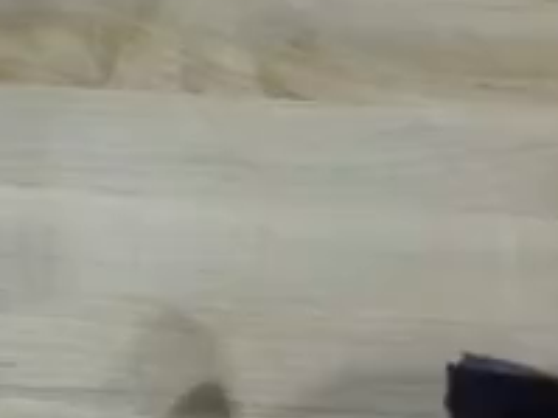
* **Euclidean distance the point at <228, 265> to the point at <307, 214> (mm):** 40
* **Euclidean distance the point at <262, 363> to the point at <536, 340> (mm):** 114
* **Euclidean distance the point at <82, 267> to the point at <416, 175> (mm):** 147
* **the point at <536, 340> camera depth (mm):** 429
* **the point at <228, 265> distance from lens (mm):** 434
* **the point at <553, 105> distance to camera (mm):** 452
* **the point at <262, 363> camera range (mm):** 425
